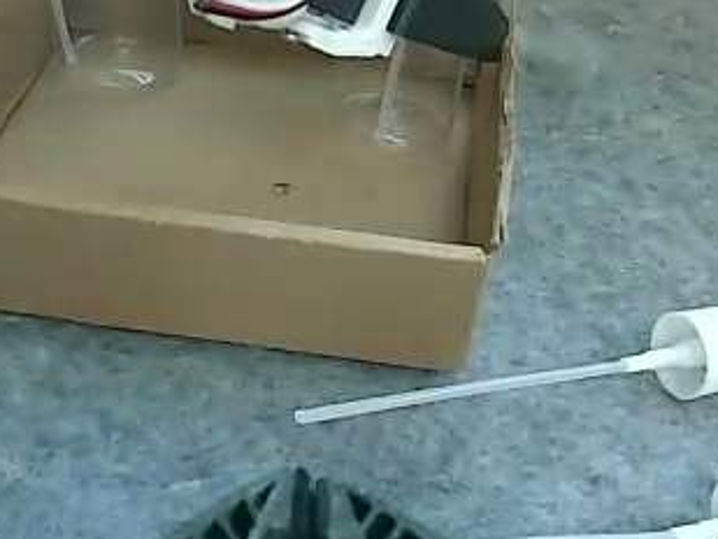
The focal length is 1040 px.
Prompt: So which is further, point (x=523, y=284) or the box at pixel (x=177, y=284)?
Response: point (x=523, y=284)

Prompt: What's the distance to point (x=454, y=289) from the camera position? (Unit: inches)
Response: 9.7 inches

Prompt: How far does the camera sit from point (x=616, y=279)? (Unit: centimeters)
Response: 30.5 centimeters

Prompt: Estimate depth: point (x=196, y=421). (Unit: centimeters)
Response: 25.2 centimeters

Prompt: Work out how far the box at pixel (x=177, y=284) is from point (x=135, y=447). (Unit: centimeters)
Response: 4.0 centimeters

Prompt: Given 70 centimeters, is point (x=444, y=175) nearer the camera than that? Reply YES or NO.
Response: YES

